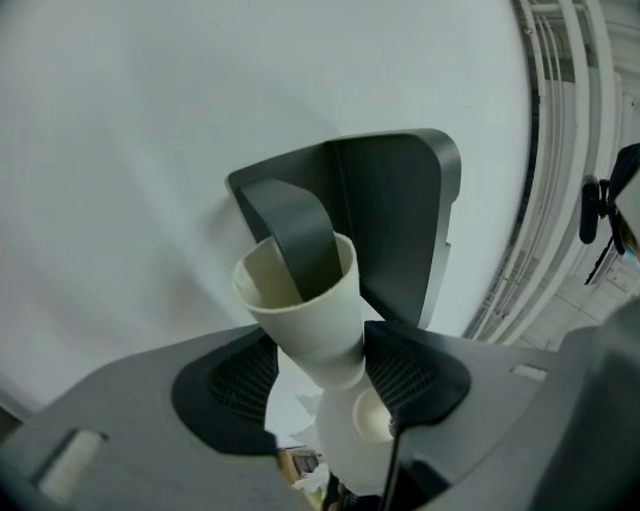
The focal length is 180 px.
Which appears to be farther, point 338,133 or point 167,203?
point 338,133

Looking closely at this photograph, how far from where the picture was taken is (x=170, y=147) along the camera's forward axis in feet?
0.321

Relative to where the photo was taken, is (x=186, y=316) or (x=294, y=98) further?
(x=186, y=316)

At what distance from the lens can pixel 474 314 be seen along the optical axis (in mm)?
1617

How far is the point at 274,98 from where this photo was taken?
115 millimetres

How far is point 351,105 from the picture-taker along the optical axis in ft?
0.473

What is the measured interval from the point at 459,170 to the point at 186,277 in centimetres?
21.8

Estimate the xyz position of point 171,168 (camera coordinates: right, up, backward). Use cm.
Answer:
(-11.4, 6.3, -10.5)

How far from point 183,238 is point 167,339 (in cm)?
12.6

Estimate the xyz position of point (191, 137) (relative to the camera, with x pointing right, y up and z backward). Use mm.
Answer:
(-98, 87, -103)

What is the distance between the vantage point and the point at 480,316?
65.04 inches

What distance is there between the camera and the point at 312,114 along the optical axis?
0.134m

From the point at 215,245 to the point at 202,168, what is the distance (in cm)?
6.6

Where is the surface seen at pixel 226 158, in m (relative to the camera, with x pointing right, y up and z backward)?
(-0.075, 0.076, -0.122)

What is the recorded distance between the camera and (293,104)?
124 millimetres

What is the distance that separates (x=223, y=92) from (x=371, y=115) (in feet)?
0.486

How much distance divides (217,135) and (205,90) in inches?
1.50

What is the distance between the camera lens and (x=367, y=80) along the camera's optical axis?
0.136m

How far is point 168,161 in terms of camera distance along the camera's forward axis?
0.335ft

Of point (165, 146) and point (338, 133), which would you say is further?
point (338, 133)

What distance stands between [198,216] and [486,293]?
2249 millimetres
